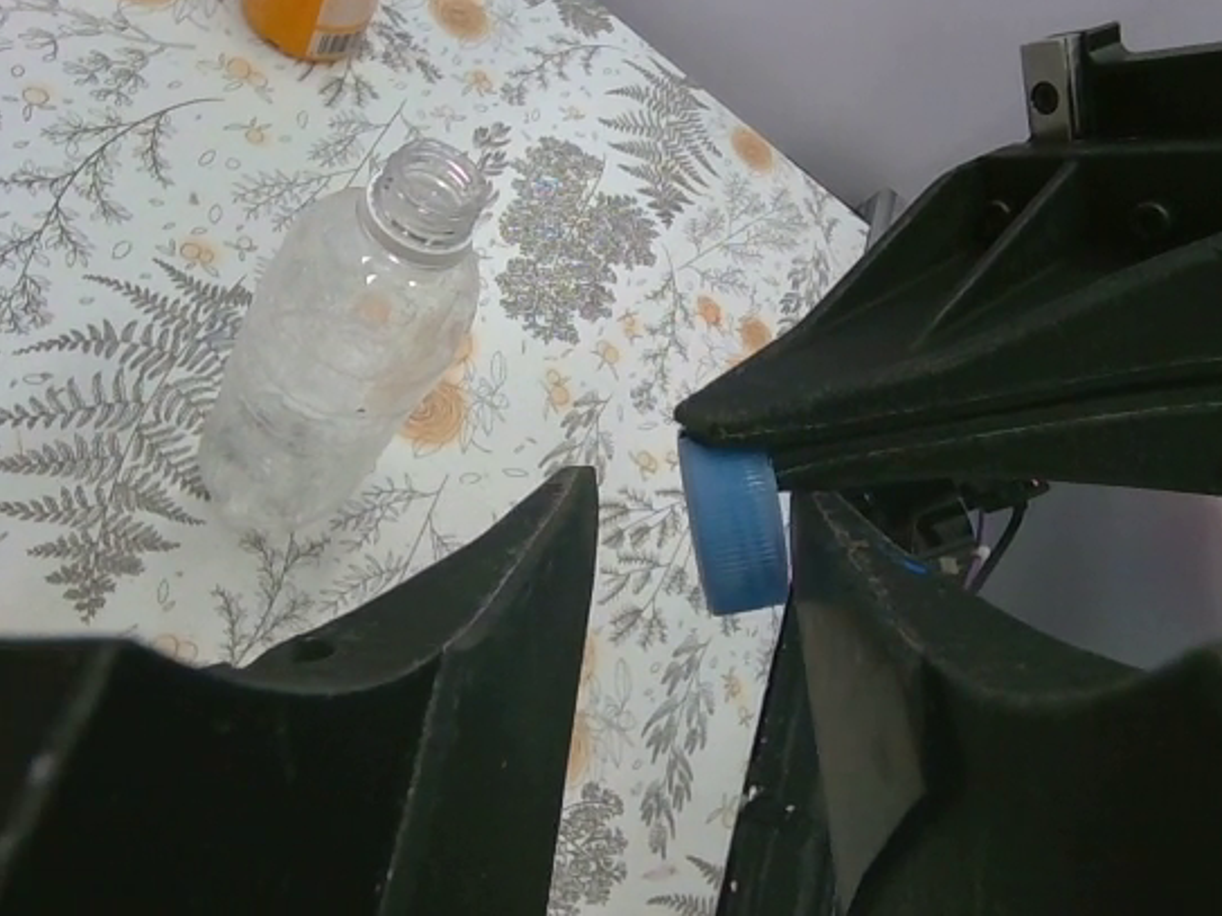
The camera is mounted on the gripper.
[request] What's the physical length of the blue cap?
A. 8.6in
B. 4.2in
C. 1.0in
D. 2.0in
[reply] C
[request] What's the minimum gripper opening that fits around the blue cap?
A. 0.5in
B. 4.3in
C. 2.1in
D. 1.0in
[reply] A
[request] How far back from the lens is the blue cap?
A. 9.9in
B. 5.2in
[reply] B
